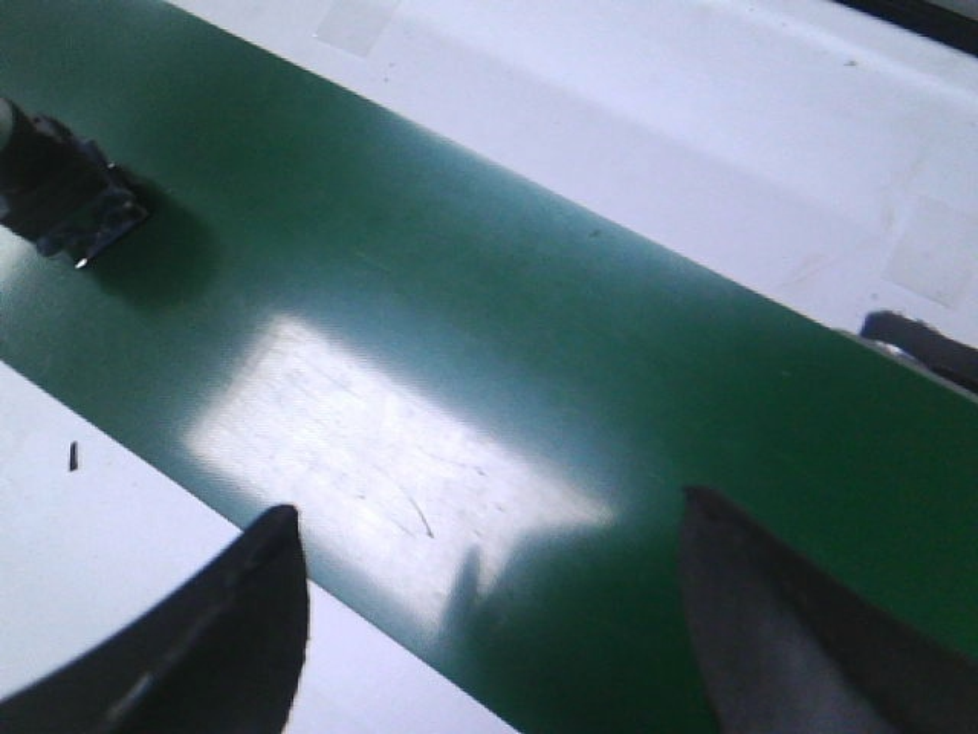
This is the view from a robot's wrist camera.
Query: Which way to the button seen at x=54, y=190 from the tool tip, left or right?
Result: I'd say left.
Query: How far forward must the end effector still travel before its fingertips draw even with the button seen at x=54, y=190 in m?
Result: 0.151 meters.
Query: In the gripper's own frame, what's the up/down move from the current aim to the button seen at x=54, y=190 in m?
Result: Estimate: 0.033 meters up.
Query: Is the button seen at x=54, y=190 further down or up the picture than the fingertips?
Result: In the picture, the button seen at x=54, y=190 appears further up.
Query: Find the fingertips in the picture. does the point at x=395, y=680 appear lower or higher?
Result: In the picture, the point at x=395, y=680 appears lower than the fingertips.
